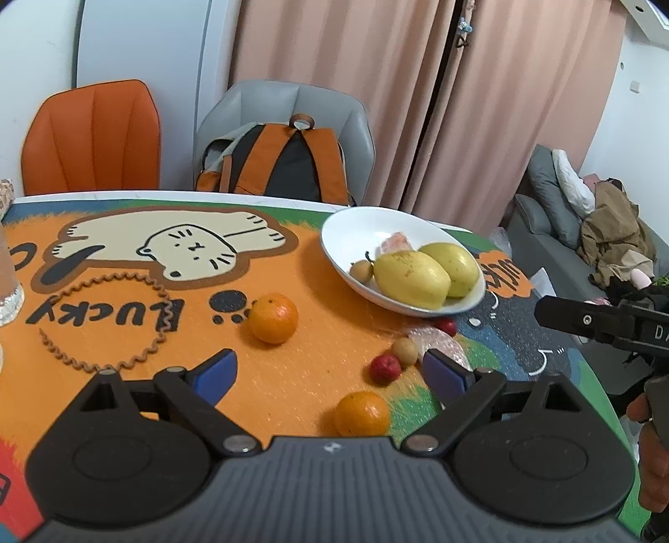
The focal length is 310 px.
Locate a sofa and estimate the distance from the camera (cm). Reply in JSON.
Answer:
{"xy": [556, 234], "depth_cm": 161.2}

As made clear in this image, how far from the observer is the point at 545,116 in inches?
56.05

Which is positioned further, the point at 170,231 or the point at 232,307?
the point at 170,231

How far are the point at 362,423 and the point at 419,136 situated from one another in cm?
153.7

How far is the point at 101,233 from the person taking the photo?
322 mm

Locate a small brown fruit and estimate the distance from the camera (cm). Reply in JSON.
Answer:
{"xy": [361, 270], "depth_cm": 32.4}

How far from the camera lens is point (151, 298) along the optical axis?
26.6 centimetres

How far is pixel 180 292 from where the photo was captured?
0.28 meters

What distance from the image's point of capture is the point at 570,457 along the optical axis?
4.3cm

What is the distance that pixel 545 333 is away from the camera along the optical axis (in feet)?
1.16

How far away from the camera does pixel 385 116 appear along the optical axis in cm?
138.5

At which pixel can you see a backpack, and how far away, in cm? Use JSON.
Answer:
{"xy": [284, 161], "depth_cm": 67.3}

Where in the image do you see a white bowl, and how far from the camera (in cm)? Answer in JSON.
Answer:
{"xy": [347, 228], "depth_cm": 39.0}

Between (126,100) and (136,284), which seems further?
(126,100)

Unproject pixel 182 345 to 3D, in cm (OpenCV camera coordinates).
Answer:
(-12.6, 5.6, 23.6)

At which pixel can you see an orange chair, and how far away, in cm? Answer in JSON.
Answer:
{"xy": [94, 138], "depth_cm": 67.7}

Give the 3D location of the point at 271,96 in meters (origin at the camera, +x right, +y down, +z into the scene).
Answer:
(-0.163, -0.495, 0.734)

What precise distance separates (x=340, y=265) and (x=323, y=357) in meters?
0.10

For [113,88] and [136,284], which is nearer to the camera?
[136,284]

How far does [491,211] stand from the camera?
1.85m

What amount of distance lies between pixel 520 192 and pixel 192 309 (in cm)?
221.4

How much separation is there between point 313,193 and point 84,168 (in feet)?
2.44
